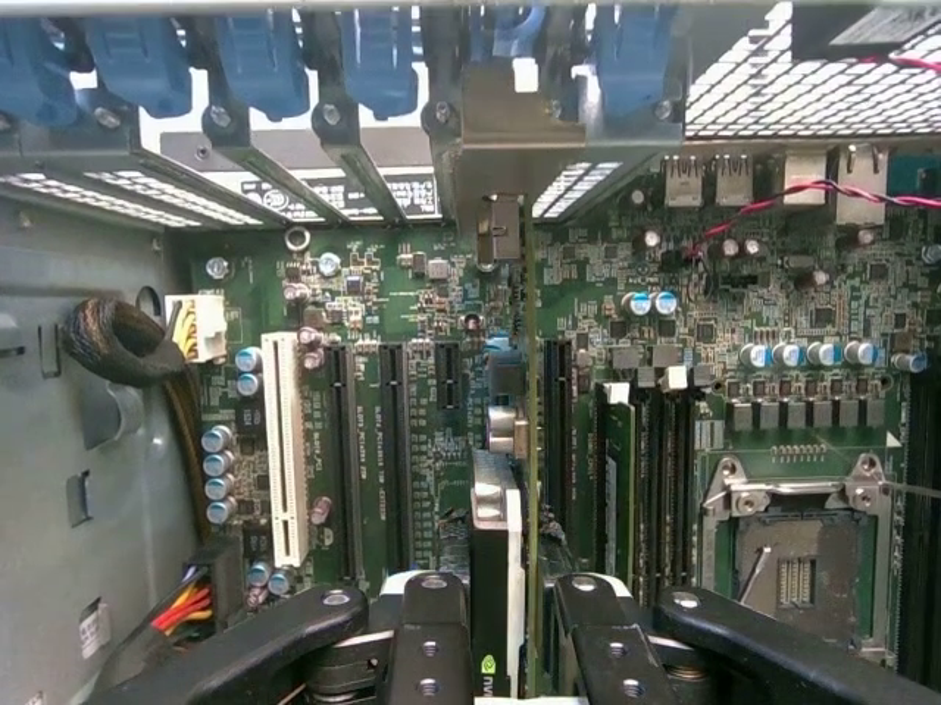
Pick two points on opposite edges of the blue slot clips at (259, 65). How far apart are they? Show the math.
Real size: about 1.3 cm
Edges: (225, 74), (300, 55)
Size in the image = sqrt((300 - 225)^2 + (74 - 55)^2) = 77 px
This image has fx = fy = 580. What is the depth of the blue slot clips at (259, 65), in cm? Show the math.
Depth = focal length * real size / size in the image = 580 * 1.3 / 77 = 9.8 cm
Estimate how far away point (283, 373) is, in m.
0.206
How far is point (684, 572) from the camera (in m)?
0.226
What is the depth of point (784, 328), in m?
0.221
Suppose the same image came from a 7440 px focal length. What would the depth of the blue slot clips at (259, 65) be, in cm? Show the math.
Depth = focal length * real size / size in the image = 7440 * 1.3 / 77 = 125.6 cm
